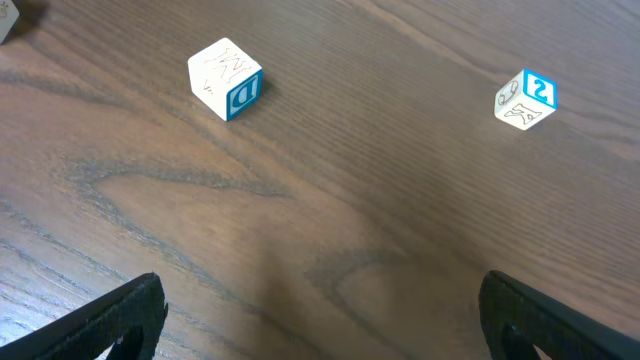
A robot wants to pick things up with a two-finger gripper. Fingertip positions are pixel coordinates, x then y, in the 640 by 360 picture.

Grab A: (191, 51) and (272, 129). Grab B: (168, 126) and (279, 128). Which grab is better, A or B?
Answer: A

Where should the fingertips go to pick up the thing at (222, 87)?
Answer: [[171, 87], [276, 92]]

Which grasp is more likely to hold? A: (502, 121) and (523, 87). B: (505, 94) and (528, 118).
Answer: A

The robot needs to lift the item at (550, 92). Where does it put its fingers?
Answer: [[488, 92], [544, 119]]

